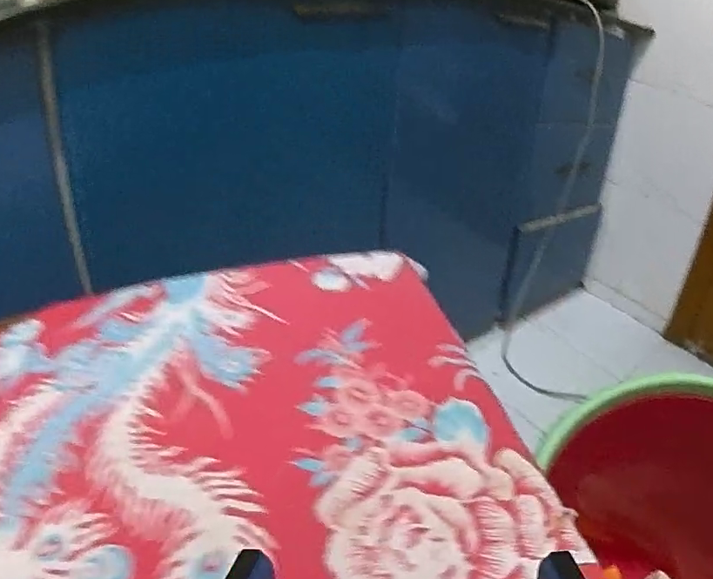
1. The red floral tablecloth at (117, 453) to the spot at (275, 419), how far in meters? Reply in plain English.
Just about 0.085 meters.
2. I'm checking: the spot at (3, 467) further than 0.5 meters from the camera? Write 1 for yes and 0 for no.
0
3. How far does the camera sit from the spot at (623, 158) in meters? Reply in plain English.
Roughly 1.257 meters.
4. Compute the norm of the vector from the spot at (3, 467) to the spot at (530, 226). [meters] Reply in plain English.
Roughly 1.110 meters in a straight line.
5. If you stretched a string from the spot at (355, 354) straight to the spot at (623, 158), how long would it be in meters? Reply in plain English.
~1.231 meters
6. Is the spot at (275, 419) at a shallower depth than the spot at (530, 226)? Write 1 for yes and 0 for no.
1
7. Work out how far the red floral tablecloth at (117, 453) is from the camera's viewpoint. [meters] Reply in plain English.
The depth is 0.247 meters.
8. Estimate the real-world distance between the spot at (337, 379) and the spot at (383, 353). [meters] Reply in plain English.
Just about 0.035 meters.
